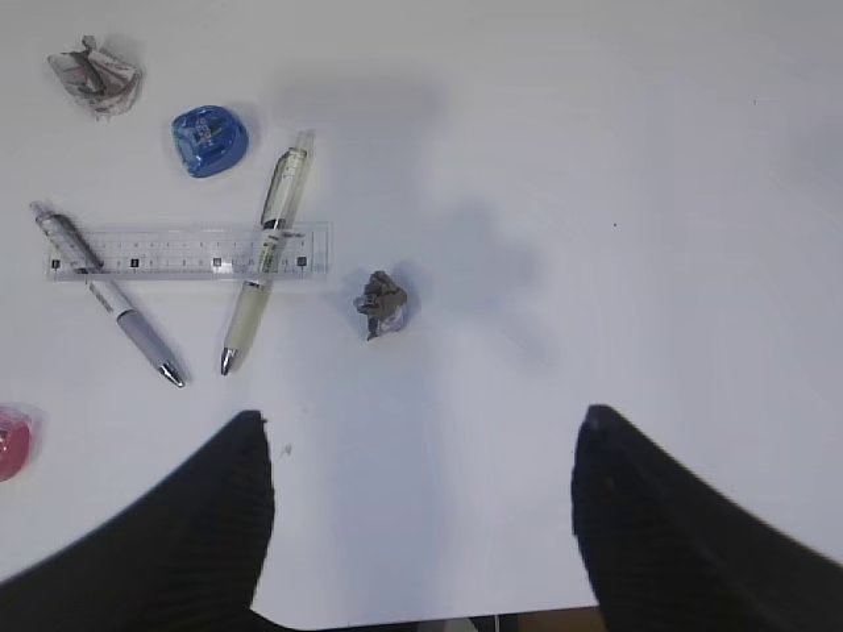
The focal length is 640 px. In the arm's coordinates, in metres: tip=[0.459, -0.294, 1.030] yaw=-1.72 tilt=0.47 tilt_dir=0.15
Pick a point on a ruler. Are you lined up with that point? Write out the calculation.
Ruler: pixel (162, 253)
Going straight down, the gripper lands at: (474, 345)
Offset right in the picture ~ -0.184 m
Offset up in the picture ~ 0.054 m
Picture right, in the arm's axes = (cos(yaw), sin(yaw)) = (cos(-1.72), sin(-1.72)) = (-0.149, -0.989)
Picture up, in the arm's axes = (-sin(yaw), cos(yaw)) = (0.989, -0.149)
Move = offset right * picture right + offset up * picture up = -0.184 * (-0.149, -0.989) + 0.054 * (0.989, -0.149) = (0.081, 0.174) m
Goal = tip + move = (0.459, -0.294) + (0.081, 0.174) = (0.540, -0.120) m
Length of the move = sqrt(0.081**2 + 0.174**2) = 0.192 m
Lined up (within 0.02 m)? 0.192 >= 0.02, so no
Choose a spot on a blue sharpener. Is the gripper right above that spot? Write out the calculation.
Blue sharpener: pixel (208, 137)
Going straight down, the gripper lands at: (474, 345)
Offset right in the picture ~ -0.154 m
Offset up in the picture ~ 0.121 m
Picture right, in the arm's axes = (cos(yaw), sin(yaw)) = (cos(-1.72), sin(-1.72)) = (-0.149, -0.989)
Picture up, in the arm's axes = (-sin(yaw), cos(yaw)) = (0.989, -0.149)
Move = offset right * picture right + offset up * picture up = -0.154 * (-0.149, -0.989) + 0.121 * (0.989, -0.149) = (0.143, 0.134) m
Goal = tip + move = (0.459, -0.294) + (0.143, 0.134) = (0.602, -0.160) m
Length of the move = sqrt(0.143**2 + 0.134**2) = 0.196 m
Lined up (within 0.02 m)? 0.196 >= 0.02, so no
